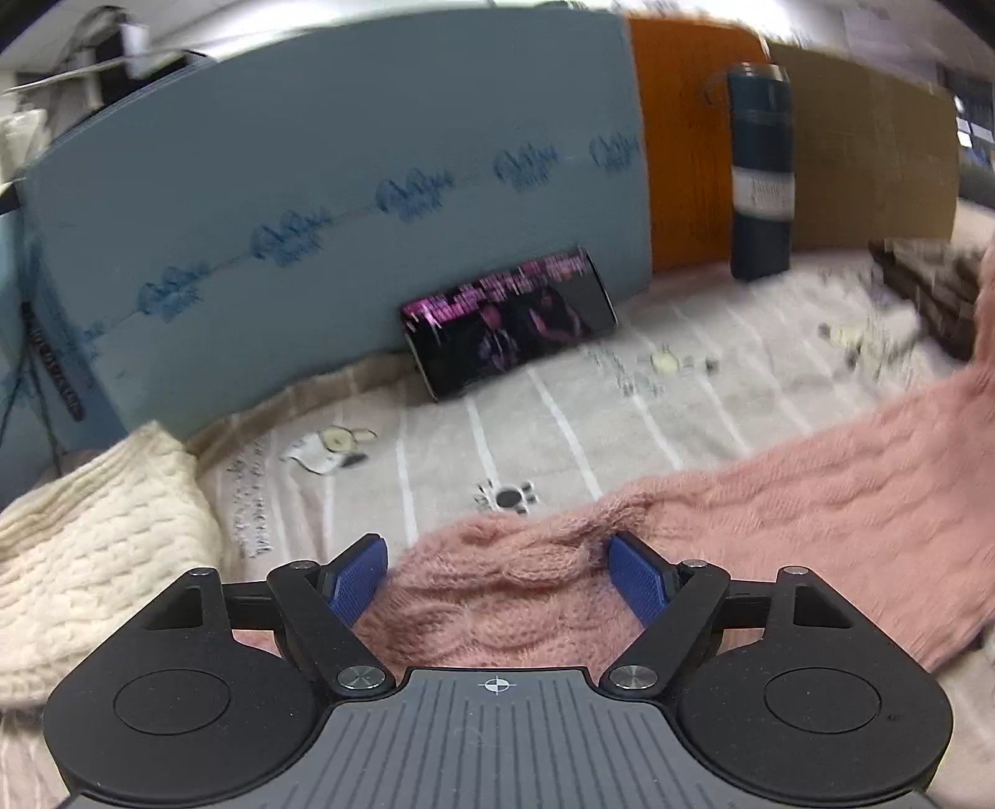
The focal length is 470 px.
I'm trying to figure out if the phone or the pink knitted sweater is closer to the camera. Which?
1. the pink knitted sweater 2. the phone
1
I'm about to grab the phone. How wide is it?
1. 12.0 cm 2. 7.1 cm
2
